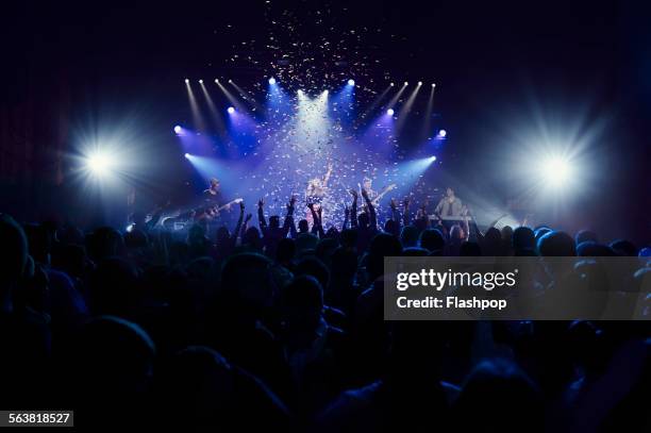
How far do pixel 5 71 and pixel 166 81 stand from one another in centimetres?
487

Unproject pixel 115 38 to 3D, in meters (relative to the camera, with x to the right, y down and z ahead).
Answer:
(-6.57, -5.56, 14.66)

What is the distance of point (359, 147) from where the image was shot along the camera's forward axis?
1902 cm

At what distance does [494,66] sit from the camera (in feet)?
53.7

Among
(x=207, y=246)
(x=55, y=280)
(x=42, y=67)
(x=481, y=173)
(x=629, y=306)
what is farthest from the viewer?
(x=481, y=173)

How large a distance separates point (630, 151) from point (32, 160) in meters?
17.0

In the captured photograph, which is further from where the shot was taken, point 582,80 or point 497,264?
point 582,80

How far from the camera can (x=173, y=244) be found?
193 inches

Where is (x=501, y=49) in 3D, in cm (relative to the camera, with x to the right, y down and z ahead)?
(594, -564, 1581)

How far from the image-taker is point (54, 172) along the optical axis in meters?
14.4

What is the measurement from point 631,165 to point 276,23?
11.2 meters

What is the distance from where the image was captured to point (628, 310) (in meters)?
2.48

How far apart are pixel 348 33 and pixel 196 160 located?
7733 millimetres

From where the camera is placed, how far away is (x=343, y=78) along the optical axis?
1766cm

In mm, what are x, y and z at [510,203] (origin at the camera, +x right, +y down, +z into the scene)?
(6739, -466, 17109)

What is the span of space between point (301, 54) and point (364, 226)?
39.7 ft

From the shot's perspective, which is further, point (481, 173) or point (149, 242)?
point (481, 173)

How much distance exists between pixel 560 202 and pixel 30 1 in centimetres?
1690

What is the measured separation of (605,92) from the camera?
46.2 feet

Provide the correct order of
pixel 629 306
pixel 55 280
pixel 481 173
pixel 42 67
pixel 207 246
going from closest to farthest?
pixel 629 306
pixel 55 280
pixel 207 246
pixel 42 67
pixel 481 173

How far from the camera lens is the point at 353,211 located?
7.61 meters

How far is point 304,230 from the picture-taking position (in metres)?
7.07

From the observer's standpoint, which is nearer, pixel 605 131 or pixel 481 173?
pixel 605 131
